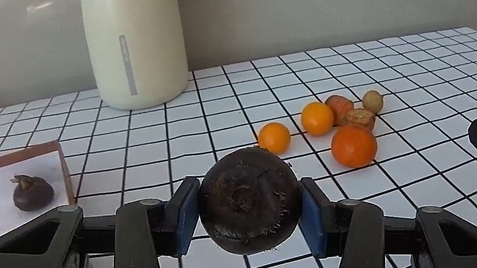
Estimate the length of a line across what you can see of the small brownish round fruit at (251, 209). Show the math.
Real size ≈ 3.8 cm
Endpoints: (235, 151), (263, 250)
Size in the image = √((263 - 235)² + (250 - 151)²) = 103 px
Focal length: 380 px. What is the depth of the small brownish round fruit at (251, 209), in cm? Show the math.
Depth = focal length · real size / size in the image = 380 · 3.8 / 103 = 14.0 cm
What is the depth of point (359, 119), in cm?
36.9
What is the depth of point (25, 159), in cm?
32.0
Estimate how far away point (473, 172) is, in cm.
30.0
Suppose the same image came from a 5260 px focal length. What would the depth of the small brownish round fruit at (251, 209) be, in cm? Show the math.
Depth = focal length · real size / size in the image = 5260 · 3.8 / 103 = 194.1 cm
